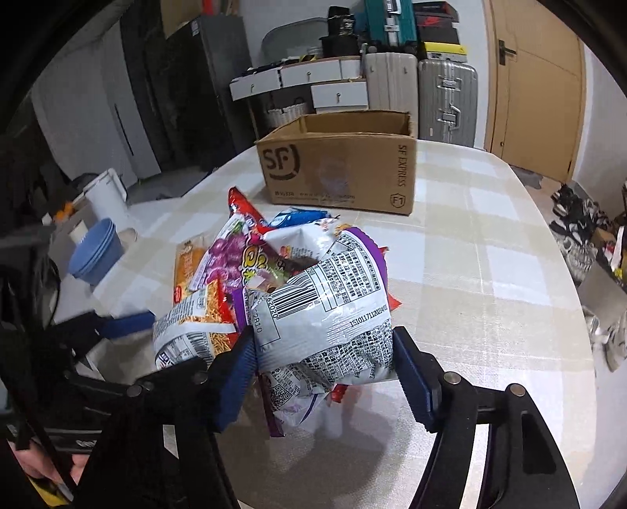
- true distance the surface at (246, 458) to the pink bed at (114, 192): Pink bed not visible.
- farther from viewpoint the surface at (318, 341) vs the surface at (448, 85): The surface at (448, 85).
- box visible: 1.
